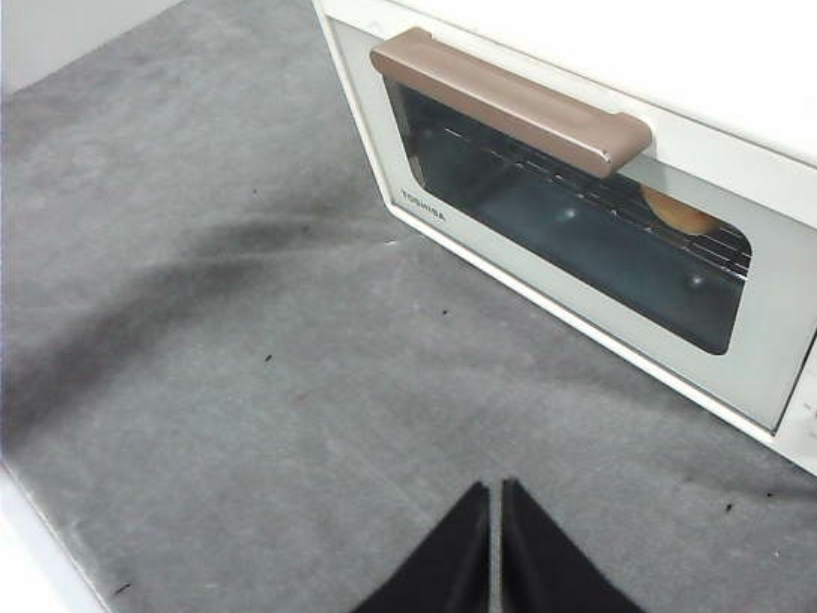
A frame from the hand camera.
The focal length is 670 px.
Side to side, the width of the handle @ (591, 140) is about 1.0 in.
